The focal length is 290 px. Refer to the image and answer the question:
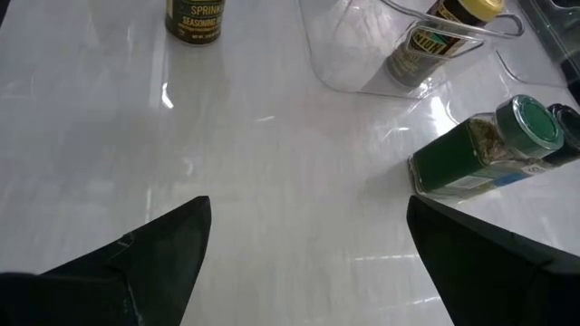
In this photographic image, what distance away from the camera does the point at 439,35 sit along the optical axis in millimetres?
257

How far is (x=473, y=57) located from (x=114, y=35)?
44.8cm

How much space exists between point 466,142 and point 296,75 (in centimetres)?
16.1

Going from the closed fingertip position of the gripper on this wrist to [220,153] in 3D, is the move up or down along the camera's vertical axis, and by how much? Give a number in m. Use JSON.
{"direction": "up", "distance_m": 0.026}

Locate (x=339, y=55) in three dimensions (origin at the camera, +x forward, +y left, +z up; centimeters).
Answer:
(32.5, -5.7, 11.8)

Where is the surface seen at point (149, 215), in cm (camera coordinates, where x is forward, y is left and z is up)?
(19.7, 9.3, -3.5)

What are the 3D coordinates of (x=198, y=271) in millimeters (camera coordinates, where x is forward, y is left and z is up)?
(96, 29, -35)

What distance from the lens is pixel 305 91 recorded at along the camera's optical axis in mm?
288

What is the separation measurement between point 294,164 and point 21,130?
19.2cm

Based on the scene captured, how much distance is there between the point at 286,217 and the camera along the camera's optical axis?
0.228m

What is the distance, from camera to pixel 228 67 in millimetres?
270

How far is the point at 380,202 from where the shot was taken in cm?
26.3

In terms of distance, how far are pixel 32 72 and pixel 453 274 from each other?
0.922 ft

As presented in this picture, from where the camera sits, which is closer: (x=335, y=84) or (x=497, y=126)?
(x=497, y=126)

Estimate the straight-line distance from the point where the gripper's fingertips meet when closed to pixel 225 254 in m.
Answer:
0.117

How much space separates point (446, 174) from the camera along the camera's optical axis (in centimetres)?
24.1

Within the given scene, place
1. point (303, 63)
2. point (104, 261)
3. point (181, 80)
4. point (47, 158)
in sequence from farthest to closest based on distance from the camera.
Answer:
point (303, 63) → point (181, 80) → point (47, 158) → point (104, 261)

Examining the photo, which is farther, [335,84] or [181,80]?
[335,84]

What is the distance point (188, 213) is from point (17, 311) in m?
0.052

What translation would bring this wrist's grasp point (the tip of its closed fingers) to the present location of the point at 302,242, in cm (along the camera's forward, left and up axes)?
(11.5, -0.1, -4.2)

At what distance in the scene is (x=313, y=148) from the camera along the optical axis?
0.263 metres

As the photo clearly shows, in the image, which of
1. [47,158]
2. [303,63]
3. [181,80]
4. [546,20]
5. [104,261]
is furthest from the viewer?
[546,20]

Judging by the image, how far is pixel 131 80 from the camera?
233 mm

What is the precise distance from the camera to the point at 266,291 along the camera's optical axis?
0.202 metres

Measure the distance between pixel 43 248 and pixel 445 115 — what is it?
0.384 metres

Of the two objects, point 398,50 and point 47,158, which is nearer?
point 47,158

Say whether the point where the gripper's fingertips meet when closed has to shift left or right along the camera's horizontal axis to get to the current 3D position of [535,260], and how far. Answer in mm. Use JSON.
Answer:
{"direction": "right", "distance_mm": 41}
